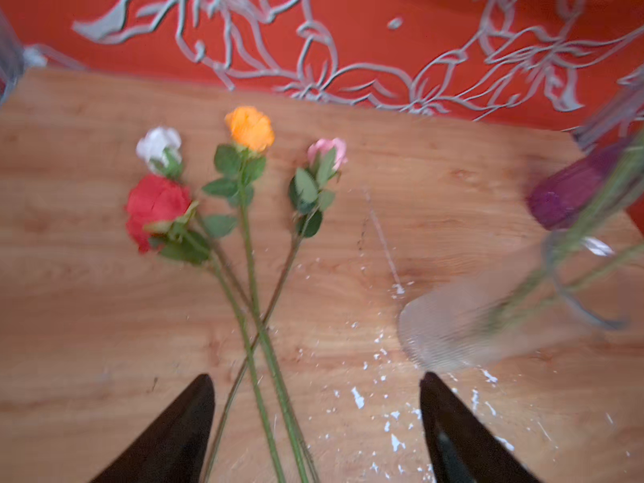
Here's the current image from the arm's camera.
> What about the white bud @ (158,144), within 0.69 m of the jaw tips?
Yes
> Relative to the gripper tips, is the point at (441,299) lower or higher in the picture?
Higher
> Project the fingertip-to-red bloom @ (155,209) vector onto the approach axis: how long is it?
0.231 m
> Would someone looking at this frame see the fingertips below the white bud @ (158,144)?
Yes
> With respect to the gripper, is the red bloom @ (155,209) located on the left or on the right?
Left
